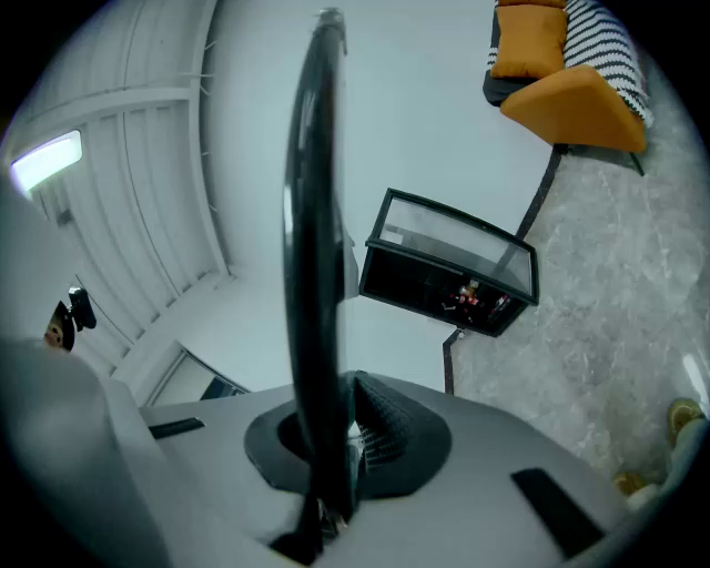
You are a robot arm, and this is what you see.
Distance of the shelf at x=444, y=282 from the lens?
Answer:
45.1 inches
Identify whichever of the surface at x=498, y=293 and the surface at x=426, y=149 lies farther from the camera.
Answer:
the surface at x=498, y=293
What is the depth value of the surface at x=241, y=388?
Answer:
42.0 inches
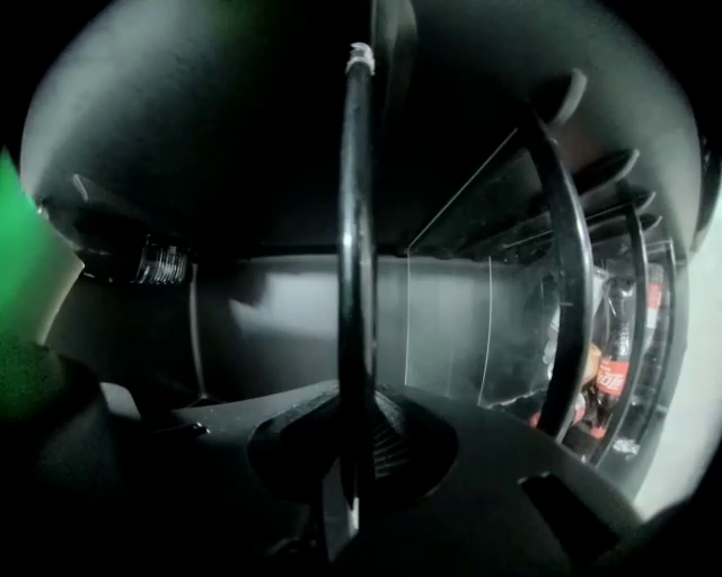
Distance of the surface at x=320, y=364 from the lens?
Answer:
9.6 inches
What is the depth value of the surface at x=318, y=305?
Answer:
9.6 inches
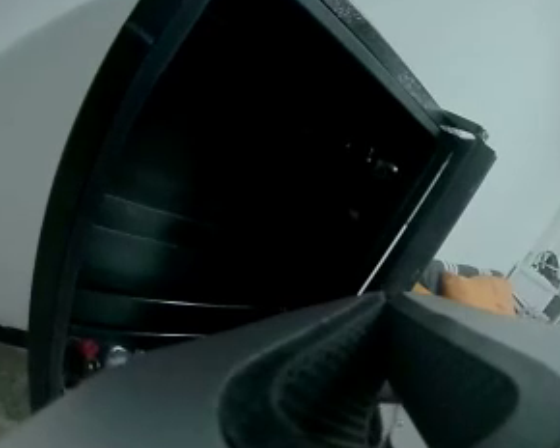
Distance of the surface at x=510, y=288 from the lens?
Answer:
73.9 inches
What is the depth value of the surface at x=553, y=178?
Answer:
64.4 inches
